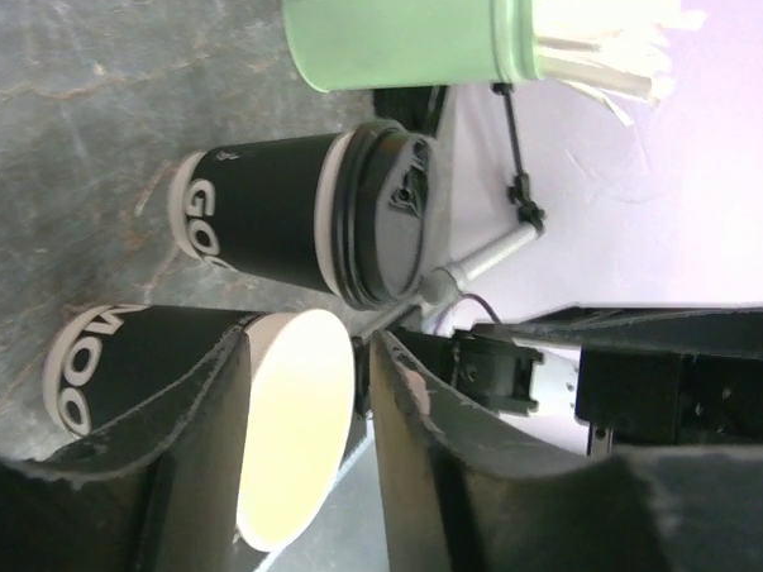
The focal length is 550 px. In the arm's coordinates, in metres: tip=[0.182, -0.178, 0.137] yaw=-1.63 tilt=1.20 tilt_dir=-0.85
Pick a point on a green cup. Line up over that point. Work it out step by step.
Green cup: at (394, 27)
Where the gripper would land: (10, 296)
Error right in the picture ≈ 0.207 m
Error up in the picture ≈ 0.137 m
Picture right, in the arm's axes = (cos(yaw), sin(yaw)) = (cos(-1.63), sin(-1.63)) = (-0.059, -0.998)
Picture up, in the arm's axes = (-sin(yaw), cos(yaw)) = (0.998, -0.059)
Move = error right * picture right + error up * picture up = 0.207 * (-0.059, -0.998) + 0.137 * (0.998, -0.059) = (0.125, -0.215) m
New position = tip + move = (0.182, -0.178) + (0.125, -0.215) = (0.307, -0.393) m
Distance to move = sqrt(0.125^2 + (-0.215)^2) = 0.249 m
Lined up to begin with (within 0.02 m)? 0.249 >= 0.02, so no
